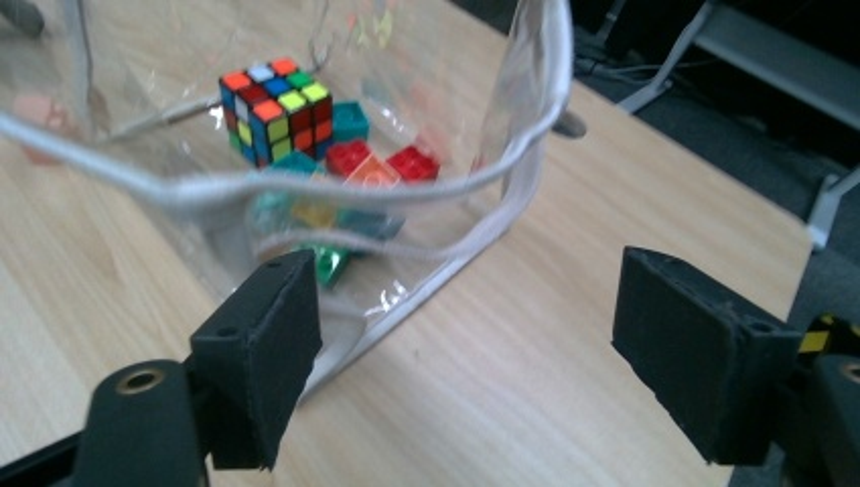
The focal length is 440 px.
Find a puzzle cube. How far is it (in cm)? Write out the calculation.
Pixel: (276, 102)
Endpoints: (226, 120), (330, 104)
Size in pixels = sqrt((330 - 226)^2 + (120 - 104)^2) = 105 px
Actual size: about 7.6 cm
Depth = focal length * actual size / size in pixels = 440 * 7.6 / 105 = 31.8 cm
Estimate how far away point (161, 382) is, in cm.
6.0
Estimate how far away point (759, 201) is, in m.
0.438
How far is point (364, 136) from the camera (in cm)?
36.0
